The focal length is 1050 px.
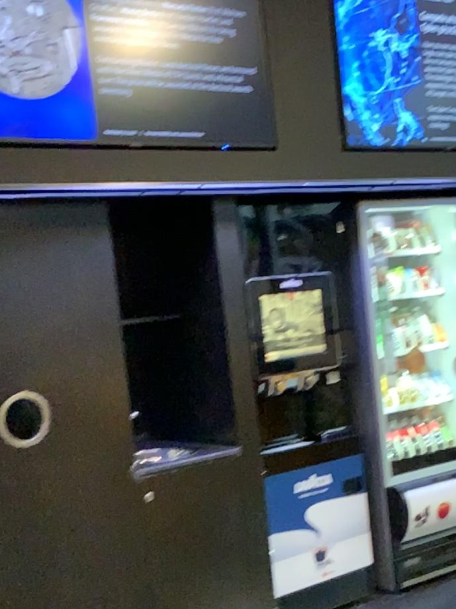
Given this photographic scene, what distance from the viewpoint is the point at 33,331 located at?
3.68m

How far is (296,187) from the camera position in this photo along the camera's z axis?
4.16m

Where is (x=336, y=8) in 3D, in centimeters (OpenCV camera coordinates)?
(44, -120, 433)

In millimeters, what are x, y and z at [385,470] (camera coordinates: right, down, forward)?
(737, 777, 4864)

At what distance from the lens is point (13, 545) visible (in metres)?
3.58

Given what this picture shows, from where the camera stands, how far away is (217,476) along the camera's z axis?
4116 millimetres

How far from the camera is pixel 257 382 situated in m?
4.31

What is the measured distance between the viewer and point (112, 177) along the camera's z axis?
3.65 m

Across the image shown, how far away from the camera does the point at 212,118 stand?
3.94 metres

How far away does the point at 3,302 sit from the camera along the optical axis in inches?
142

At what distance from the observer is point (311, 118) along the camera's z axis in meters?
4.20
